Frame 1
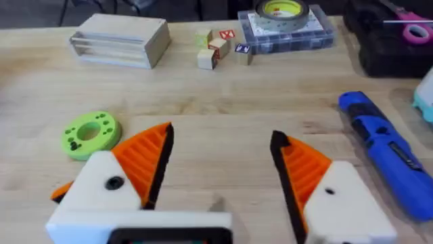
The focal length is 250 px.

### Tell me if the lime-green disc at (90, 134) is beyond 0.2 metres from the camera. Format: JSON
{"value": true}

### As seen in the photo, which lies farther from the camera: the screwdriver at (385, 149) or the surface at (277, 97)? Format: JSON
{"value": "surface at (277, 97)"}

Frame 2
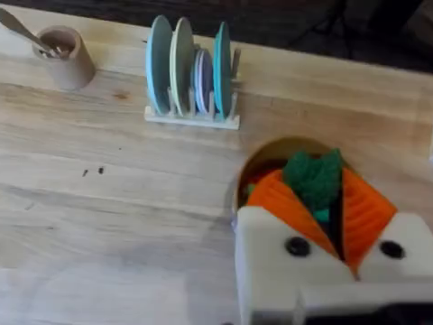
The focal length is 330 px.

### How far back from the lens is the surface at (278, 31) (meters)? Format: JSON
{"value_m": 1.60}

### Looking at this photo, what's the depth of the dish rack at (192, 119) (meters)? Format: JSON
{"value_m": 0.45}

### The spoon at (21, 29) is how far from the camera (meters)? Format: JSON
{"value_m": 0.40}

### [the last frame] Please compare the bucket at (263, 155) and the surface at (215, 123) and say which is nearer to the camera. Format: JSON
{"value": "bucket at (263, 155)"}

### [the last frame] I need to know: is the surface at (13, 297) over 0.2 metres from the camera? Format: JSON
{"value": true}

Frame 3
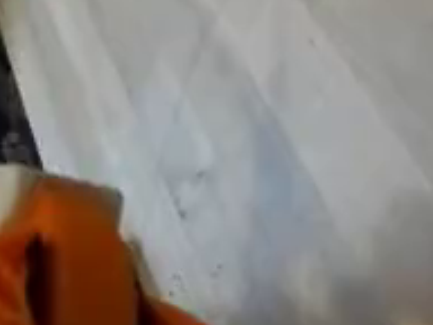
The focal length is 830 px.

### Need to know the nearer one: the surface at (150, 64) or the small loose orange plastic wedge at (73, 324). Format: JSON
{"value": "small loose orange plastic wedge at (73, 324)"}

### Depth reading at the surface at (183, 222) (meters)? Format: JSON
{"value_m": 0.45}

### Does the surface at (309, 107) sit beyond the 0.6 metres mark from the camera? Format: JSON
{"value": false}

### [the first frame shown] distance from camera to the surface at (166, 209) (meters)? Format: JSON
{"value_m": 0.33}

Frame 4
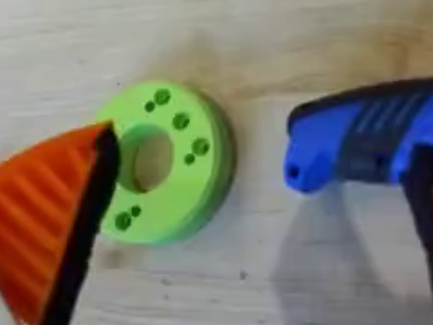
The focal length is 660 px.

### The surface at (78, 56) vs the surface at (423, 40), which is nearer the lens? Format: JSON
{"value": "surface at (423, 40)"}

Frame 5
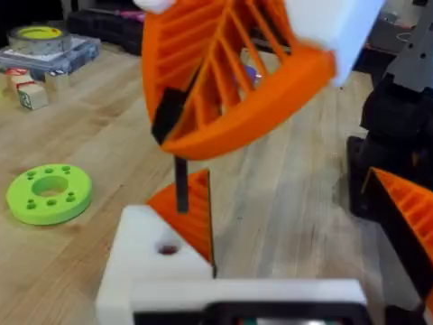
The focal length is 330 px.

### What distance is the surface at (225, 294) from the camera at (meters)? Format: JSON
{"value_m": 0.08}

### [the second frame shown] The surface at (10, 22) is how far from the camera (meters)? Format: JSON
{"value_m": 0.39}

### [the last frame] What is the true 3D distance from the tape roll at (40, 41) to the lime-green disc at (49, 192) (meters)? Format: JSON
{"value_m": 0.38}

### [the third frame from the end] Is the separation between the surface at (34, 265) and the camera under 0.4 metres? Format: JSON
{"value": true}

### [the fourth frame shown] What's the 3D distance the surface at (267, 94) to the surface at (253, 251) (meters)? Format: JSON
{"value_m": 0.08}

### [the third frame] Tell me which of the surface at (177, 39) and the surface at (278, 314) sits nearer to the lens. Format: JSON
{"value": "surface at (278, 314)"}

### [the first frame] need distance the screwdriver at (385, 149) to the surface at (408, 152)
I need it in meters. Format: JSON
{"value_m": 0.03}

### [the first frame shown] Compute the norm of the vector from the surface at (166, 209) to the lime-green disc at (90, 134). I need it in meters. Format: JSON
{"value_m": 0.19}

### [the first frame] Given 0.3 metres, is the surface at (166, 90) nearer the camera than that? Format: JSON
{"value": false}

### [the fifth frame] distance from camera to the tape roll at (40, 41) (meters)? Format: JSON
{"value_m": 0.62}

